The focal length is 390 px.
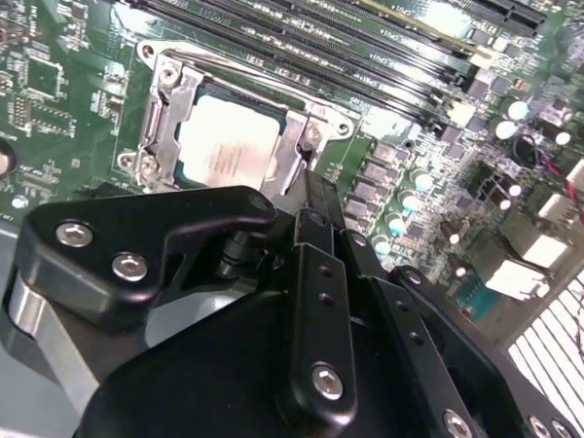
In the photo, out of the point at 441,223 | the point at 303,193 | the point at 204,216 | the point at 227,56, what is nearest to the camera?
the point at 204,216

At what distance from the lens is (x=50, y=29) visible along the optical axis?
6.58 inches

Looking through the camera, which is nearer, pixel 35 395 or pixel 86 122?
pixel 35 395

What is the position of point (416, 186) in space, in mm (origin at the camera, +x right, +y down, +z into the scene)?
(62, -16, 194)

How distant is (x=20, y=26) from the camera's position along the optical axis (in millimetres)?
167

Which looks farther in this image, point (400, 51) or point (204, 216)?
point (400, 51)

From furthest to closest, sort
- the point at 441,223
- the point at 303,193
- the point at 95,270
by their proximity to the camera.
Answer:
the point at 441,223 > the point at 303,193 > the point at 95,270

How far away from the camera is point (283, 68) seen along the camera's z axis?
17.0 centimetres

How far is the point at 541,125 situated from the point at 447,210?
0.058 meters

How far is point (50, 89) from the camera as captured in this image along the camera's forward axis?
18.0 cm

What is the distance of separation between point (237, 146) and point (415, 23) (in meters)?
0.093

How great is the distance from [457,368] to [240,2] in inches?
6.08

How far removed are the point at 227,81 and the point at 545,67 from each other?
0.139 m

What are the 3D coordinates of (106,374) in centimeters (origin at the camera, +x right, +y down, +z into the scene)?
(-3.0, 2.5, 6.1)

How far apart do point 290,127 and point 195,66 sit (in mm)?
50

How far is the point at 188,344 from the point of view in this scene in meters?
0.067

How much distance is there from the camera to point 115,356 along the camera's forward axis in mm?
65

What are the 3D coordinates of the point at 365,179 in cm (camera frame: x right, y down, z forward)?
(3.7, -2.0, 19.2)

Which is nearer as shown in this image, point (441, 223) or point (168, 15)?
point (168, 15)

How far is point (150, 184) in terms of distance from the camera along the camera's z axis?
197 millimetres

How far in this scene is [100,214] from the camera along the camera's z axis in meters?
0.077

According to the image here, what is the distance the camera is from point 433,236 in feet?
0.688

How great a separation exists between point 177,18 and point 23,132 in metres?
0.101
